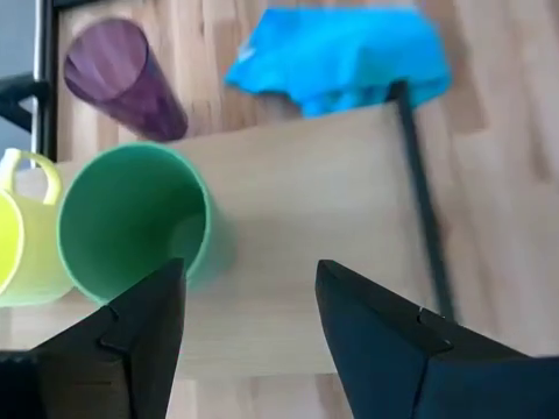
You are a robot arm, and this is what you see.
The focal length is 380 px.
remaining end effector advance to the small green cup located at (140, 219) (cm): 14.2
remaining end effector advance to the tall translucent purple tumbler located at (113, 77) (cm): 31.0
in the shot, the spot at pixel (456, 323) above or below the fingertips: below
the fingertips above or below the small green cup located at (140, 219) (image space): below
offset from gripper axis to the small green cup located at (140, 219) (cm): 6.7 left, 3.6 down
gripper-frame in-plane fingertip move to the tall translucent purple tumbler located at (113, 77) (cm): 12.4 left, 5.4 up
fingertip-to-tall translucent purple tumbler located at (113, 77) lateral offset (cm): 12.4 left
